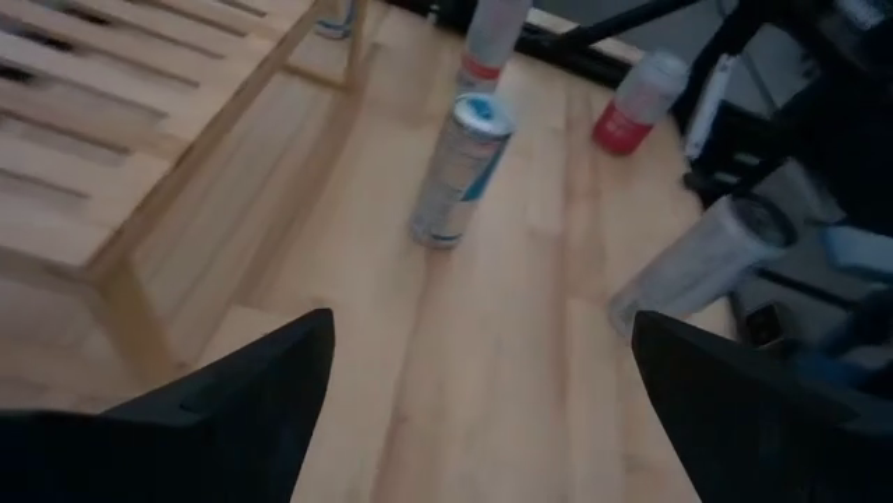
the red-topped can near (652, 85) real width = 6.3 centimetres
the white canned beverage near (479, 125) est. width = 4.7 centimetres
the white canned beverage near (479, 125) len = 14.1 centimetres
the red-topped can near (652, 85) z distance from camera = 52.3 centimetres
the white canned beverage near (479, 125) camera depth = 31.9 centimetres
